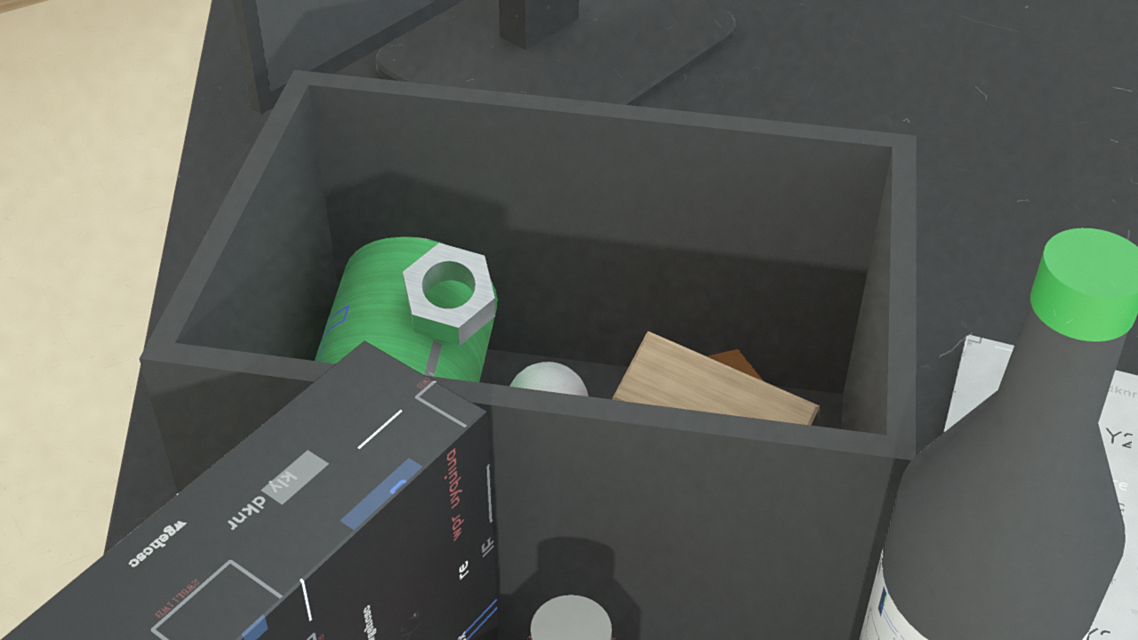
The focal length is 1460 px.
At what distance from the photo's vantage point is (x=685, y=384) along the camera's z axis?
625mm

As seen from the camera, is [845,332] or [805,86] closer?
[845,332]

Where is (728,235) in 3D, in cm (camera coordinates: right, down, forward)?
(7.9, -4.2, 72.2)

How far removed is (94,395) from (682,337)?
1.128 metres

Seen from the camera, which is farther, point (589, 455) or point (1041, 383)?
point (589, 455)

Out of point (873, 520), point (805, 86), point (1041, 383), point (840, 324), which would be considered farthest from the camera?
point (805, 86)

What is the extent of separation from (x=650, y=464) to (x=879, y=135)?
0.702ft

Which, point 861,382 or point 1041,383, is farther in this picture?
point 861,382

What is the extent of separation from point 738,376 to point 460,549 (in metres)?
0.151

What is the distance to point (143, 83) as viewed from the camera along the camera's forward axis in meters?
2.170

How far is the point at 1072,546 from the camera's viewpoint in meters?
0.464

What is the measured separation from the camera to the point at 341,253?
77.7 centimetres

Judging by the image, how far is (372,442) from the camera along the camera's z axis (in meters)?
0.502

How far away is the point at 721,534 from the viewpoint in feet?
1.915

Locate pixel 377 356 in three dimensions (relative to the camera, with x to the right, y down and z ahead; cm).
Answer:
(-7.0, 1.3, 53.1)

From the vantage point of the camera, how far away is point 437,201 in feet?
2.427

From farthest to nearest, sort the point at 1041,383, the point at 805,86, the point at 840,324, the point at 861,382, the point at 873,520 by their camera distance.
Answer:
the point at 805,86 → the point at 840,324 → the point at 861,382 → the point at 873,520 → the point at 1041,383

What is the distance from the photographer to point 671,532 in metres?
0.588

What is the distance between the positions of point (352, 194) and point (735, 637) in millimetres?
296

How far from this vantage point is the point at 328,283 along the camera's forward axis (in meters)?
0.777

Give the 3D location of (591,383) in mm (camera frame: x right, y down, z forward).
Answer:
(12, 35, 791)

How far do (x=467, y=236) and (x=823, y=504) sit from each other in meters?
0.270

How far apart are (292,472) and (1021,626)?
9.74 inches
